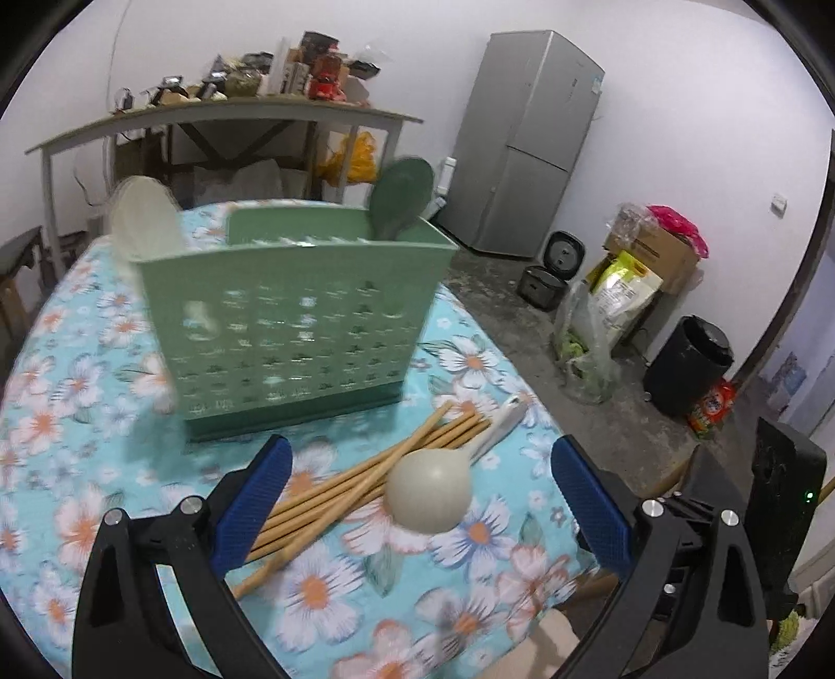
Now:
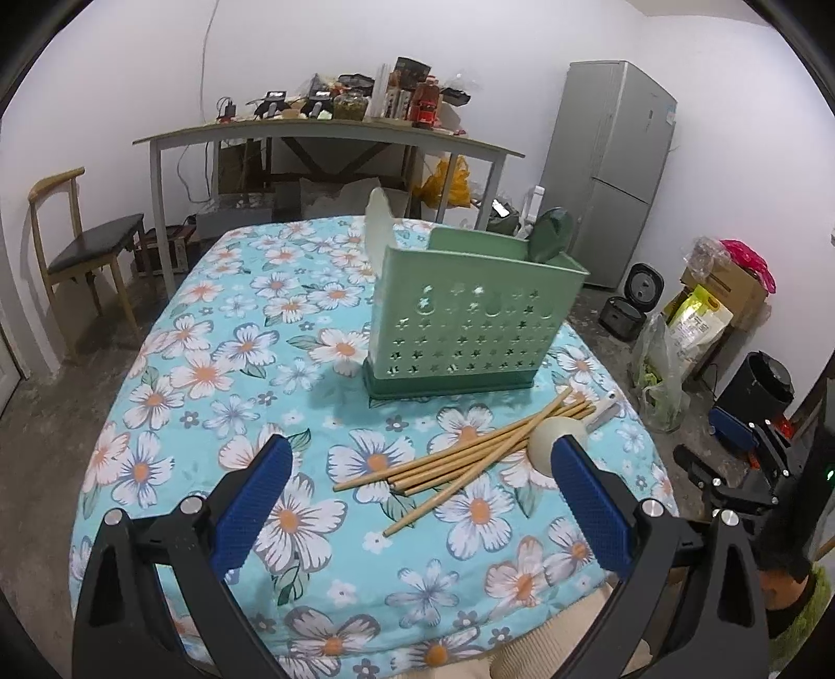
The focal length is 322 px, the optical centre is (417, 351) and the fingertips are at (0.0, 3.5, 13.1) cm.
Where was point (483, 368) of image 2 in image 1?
[319, 390]
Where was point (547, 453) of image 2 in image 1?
[410, 503]
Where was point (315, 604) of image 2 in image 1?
out of view
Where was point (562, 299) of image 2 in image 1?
[419, 287]
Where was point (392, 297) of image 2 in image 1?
[156, 324]
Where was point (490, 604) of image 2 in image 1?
out of view
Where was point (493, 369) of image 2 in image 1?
[334, 389]
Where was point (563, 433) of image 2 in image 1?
[434, 474]
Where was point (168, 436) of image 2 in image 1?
[20, 500]
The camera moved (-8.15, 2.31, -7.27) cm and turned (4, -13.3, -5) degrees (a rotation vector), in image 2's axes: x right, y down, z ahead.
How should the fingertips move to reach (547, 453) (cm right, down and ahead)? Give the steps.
In image 1: (410, 503)
Lens distortion: small
Without the rotation = (410, 503) rotated by (-4, 13.3, 5) degrees = (472, 537)
Parallax in y = 537 − 453 = 84 px
Pixels from centre = 537 − 351 = 186 px
Depth = (focal length × move down − pixels from centre × move ahead) / parallax = (322 × 2.31 − 186 × (-7.27)) / 84 = (743.82 − (-1352.22)) / 84 = 2096.04 / 84 = 25.0 cm
Right of the camera ≈ 11.1 cm
Down from the camera ≈ 8.6 cm
Offset = (right, down, depth) − fingertips = (11.1, 8.6, 25.0) − (0.0, 3.5, 13.1) = (11.1, 5.1, 11.9) cm
Between the fingers? no
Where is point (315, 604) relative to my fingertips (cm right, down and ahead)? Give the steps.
In image 1: out of view, so can't triangulate
Depth by eye ≈ 13.8 cm
Right of the camera ≈ -6.0 cm
Down from the camera ≈ 14.7 cm
Offset = (right, down, depth) − fingertips = (-6.0, 14.7, 13.8) − (0.0, 3.5, 13.1) = (-6.0, 11.2, 0.7) cm
Between the fingers? no
